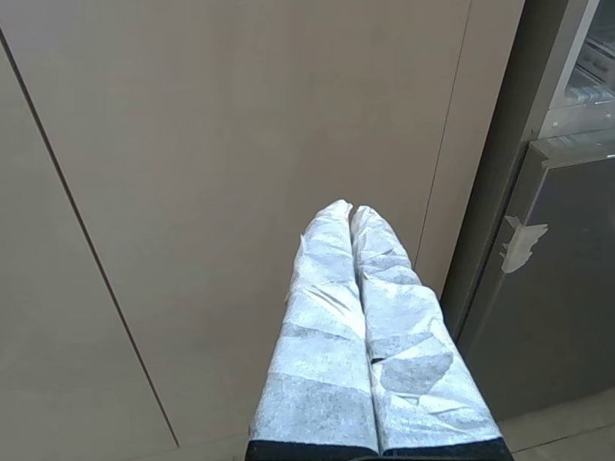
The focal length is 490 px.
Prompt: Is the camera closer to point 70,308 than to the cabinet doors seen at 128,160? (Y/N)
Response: N

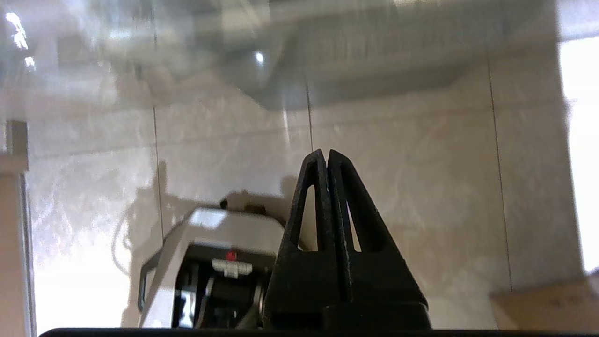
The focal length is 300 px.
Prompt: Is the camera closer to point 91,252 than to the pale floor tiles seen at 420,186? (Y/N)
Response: N

